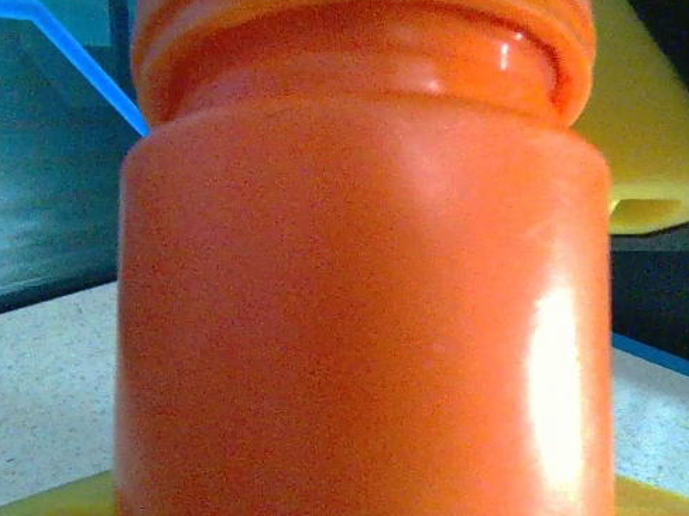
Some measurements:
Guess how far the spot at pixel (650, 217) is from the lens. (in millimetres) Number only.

87

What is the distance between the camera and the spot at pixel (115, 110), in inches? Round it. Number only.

22

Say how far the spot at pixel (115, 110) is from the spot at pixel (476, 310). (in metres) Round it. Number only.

0.58

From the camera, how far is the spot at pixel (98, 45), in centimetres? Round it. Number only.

52

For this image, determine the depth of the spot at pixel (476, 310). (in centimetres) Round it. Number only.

5

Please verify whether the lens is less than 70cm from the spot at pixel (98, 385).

Yes

